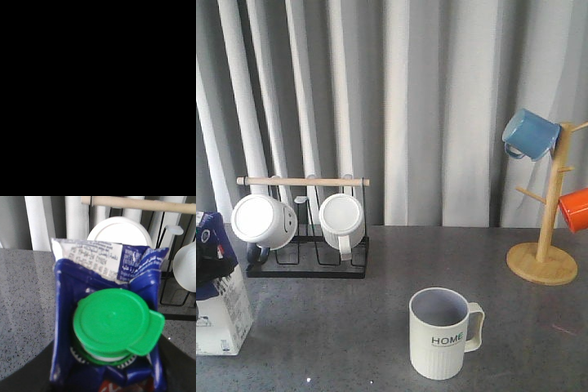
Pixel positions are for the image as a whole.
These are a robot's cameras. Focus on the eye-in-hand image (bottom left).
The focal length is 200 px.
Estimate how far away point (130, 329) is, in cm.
7.4
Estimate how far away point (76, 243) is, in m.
0.09
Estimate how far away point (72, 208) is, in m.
0.42
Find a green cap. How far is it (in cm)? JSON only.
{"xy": [114, 320], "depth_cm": 7.6}
